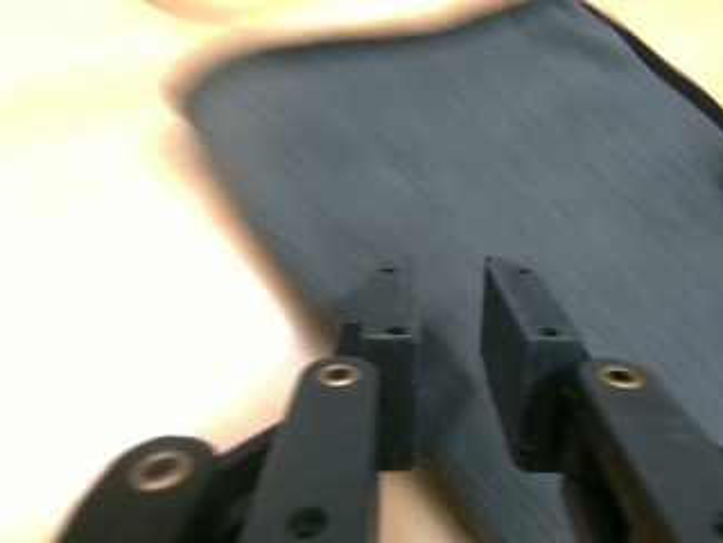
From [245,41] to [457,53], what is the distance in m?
0.087

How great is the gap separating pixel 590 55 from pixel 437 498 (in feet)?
0.693

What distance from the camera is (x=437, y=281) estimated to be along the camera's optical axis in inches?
5.62

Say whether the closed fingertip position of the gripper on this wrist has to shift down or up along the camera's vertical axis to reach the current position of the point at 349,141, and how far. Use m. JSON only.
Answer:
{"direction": "up", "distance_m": 0.046}

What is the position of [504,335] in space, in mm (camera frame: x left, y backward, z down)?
(-25, -84, 11)

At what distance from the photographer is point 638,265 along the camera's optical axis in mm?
162

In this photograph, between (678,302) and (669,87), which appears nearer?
(678,302)

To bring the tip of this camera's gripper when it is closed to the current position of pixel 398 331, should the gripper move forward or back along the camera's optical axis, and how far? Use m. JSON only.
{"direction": "back", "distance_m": 0.033}

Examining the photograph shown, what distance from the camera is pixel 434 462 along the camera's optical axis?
105 millimetres

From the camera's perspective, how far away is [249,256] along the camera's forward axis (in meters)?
0.145

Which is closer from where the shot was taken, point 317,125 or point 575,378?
point 575,378

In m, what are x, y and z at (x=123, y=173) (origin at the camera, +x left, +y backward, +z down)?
(0.072, -0.155, -0.030)

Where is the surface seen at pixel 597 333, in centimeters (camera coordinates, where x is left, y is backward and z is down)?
(-7.2, -14.3, 1.9)

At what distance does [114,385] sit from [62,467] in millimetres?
19

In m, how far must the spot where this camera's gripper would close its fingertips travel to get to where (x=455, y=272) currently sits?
0.038

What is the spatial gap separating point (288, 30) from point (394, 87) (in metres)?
0.054

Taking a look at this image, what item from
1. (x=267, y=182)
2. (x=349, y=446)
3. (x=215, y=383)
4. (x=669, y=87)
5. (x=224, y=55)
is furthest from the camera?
(x=669, y=87)

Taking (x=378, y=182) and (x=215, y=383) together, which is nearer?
(x=215, y=383)

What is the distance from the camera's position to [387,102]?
18.3cm

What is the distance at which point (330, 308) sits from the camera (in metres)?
0.124

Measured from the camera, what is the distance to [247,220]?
5.85 inches

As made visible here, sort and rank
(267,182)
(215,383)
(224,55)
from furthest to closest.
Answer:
(224,55), (267,182), (215,383)

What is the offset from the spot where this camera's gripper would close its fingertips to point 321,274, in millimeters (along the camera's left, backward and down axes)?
(30, -21, -1)

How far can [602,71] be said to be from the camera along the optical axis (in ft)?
0.710

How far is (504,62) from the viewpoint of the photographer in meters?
0.209

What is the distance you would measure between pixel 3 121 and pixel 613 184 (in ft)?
0.684

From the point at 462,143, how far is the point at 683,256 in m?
0.090
